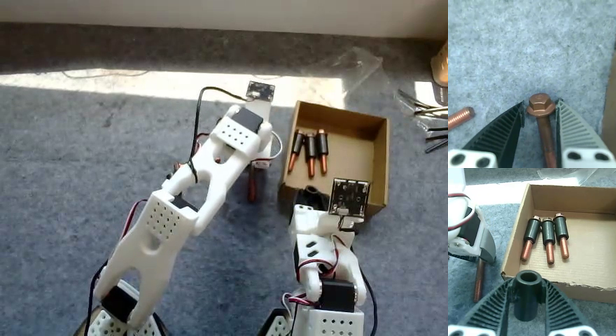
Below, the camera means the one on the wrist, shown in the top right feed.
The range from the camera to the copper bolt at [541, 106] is 10.5 cm.
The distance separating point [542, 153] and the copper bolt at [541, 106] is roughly 4.4 cm.
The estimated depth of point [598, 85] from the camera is 11.0 cm.
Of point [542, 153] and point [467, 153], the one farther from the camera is point [542, 153].
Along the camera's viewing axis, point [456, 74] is 10.5 cm out.
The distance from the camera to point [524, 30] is 9.8 cm.
